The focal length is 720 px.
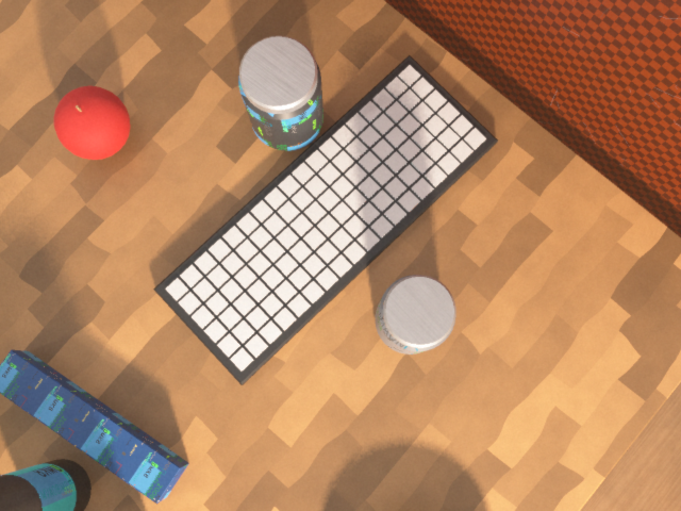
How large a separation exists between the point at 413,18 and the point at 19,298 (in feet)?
1.74

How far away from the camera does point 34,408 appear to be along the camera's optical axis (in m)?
0.66

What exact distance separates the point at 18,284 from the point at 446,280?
433 mm

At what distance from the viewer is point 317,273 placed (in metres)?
0.71

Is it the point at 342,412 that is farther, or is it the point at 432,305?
the point at 342,412

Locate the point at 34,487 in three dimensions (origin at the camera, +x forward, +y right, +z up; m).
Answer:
(0.579, -0.248, -0.188)

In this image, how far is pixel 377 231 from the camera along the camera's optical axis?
2.344ft

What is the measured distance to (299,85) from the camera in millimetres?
637

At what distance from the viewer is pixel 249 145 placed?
2.452ft

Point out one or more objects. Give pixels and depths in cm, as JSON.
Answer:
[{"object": "keyboard", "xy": [325, 218], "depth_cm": 71.7}, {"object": "jar", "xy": [415, 314], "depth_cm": 61.5}]

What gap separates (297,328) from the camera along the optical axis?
27.60 inches

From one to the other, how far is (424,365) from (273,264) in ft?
0.59

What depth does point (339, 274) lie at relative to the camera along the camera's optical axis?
0.71 metres

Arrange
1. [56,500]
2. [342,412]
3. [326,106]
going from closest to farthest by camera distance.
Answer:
[56,500] < [342,412] < [326,106]

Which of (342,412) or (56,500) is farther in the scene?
(342,412)

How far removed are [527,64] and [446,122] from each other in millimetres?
102

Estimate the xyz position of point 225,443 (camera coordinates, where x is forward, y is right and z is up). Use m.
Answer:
(0.696, -0.112, -0.183)

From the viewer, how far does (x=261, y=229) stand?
0.71 meters
